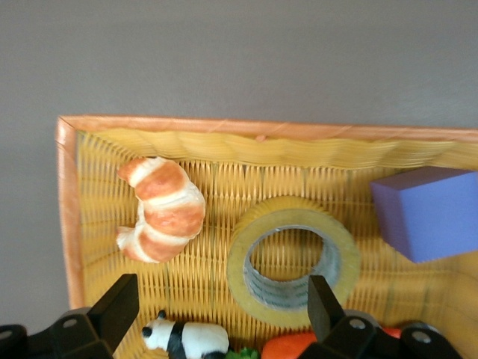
Relative to the basket seen at x=243, y=164, is the gripper positioned on the left or the right in this image?
=> left
In this photo, which way must the tape travel vertically to reach the basket seen at x=243, y=164: up or down?
=> up
Without moving the tape, would the gripper need to be moved left to get in line with it?
=> nope
